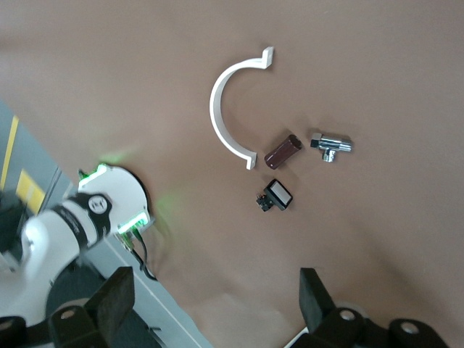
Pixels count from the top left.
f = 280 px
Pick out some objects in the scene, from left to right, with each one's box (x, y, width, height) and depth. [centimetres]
white curved plastic part: [210, 46, 63, 124], 47.8 cm
small black electronic component: [256, 179, 37, 33], 49.2 cm
dark brown cylinder: [265, 134, 37, 36], 44.3 cm
chrome metal pipe fitting: [310, 133, 42, 29], 42.4 cm

